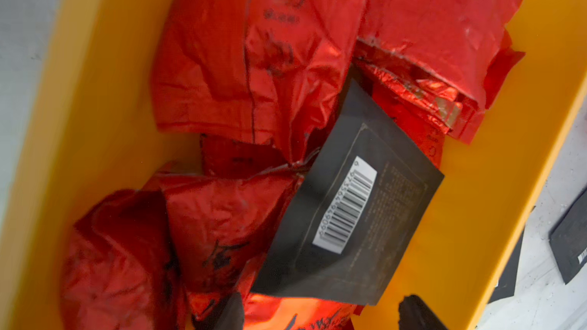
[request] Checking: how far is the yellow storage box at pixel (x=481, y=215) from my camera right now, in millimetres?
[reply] The camera is 125 mm from the yellow storage box at pixel (x=481, y=215).
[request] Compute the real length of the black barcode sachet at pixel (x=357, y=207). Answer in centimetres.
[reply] About 3.4 cm, I think.
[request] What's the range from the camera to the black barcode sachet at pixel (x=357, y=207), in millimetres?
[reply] I'd say 102 mm.
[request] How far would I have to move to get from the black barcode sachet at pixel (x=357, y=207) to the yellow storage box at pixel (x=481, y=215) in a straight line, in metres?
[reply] approx 0.068 m
